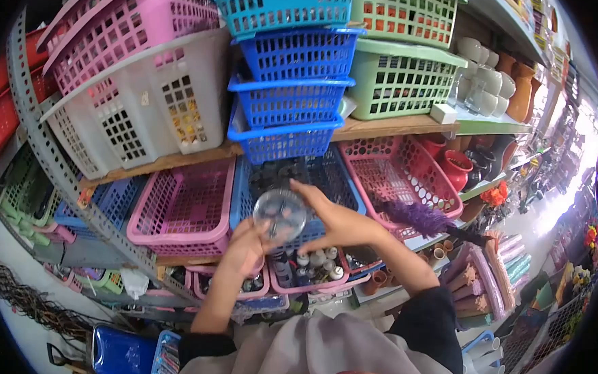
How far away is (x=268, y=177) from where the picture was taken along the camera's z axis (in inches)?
25.76

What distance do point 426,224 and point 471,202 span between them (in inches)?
42.96

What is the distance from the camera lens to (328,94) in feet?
0.675

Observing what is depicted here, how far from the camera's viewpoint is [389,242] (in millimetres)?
311

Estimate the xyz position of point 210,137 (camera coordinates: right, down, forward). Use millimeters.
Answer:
(-123, -68, 267)

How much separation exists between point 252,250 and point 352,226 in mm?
181

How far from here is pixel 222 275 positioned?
1.041 feet

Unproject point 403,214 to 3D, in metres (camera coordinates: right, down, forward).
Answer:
(0.229, 0.062, 0.412)

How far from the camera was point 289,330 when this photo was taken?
0.321 metres

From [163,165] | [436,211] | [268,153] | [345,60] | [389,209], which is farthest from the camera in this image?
[389,209]

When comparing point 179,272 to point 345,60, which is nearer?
point 345,60

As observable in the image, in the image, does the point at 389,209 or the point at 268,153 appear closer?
the point at 268,153

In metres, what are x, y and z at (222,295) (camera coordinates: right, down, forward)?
(-0.136, 0.196, 0.322)

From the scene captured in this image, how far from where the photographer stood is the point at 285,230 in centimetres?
35.5

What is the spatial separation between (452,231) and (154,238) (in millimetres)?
632

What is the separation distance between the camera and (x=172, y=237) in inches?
16.05

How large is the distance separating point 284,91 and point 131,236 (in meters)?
0.506

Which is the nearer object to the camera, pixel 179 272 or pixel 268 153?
pixel 268 153

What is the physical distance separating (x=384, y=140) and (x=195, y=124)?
0.724m

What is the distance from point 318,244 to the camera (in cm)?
32.1

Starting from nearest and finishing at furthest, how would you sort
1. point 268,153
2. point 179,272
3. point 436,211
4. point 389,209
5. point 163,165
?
1. point 268,153
2. point 163,165
3. point 436,211
4. point 389,209
5. point 179,272

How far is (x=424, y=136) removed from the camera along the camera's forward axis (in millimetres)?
628

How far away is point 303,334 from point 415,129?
43.0 cm
